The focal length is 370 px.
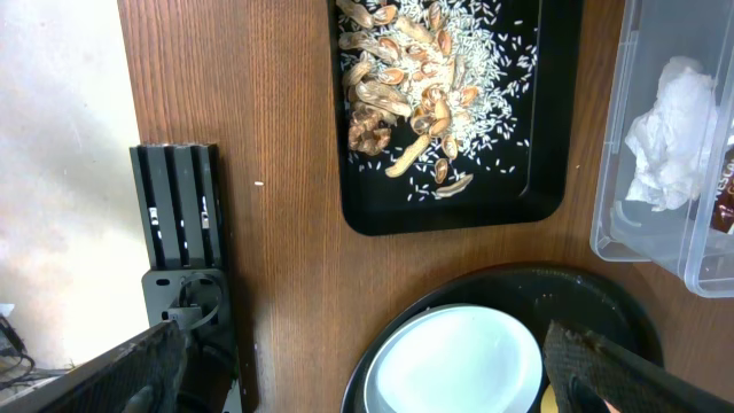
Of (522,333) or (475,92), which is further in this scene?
(522,333)

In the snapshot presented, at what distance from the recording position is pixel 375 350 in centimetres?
36.8

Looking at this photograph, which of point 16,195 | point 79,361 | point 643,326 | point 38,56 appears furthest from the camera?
point 643,326

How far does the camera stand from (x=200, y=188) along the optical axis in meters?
0.299

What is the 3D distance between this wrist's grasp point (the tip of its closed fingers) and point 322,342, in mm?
296

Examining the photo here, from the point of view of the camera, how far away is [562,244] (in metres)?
0.370

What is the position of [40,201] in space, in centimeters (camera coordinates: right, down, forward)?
(-27.1, -0.6, 30.5)

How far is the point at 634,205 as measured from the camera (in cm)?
35.8

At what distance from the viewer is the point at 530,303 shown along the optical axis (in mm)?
381

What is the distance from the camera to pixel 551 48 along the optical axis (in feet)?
0.994

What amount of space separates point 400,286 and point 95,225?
0.276 meters

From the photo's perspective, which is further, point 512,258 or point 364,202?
point 512,258

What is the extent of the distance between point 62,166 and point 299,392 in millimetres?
299

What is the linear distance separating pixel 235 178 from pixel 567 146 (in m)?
0.278

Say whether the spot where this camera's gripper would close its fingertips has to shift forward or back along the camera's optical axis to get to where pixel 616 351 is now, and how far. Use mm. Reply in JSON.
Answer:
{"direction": "back", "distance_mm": 23}

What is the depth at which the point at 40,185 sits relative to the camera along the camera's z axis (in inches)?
11.88

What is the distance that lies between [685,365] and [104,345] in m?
0.634

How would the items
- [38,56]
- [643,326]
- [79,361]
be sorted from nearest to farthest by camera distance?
[38,56] < [79,361] < [643,326]

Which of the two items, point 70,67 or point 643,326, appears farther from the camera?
point 643,326

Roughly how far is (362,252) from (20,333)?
12.63 inches

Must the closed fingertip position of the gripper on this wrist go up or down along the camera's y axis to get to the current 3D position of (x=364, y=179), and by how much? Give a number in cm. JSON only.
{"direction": "up", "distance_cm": 5.9}

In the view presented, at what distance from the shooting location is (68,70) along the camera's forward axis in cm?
28.0

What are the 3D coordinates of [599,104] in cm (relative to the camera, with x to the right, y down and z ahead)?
(20.9, -9.3, 33.3)

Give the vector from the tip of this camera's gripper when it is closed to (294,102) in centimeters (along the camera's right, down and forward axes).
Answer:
(-5.9, -11.9, 20.8)

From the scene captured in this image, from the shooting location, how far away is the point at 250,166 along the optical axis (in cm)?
31.4

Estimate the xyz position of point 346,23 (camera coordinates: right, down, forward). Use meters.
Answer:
(-0.016, -0.142, 0.286)

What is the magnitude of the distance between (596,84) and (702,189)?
122mm
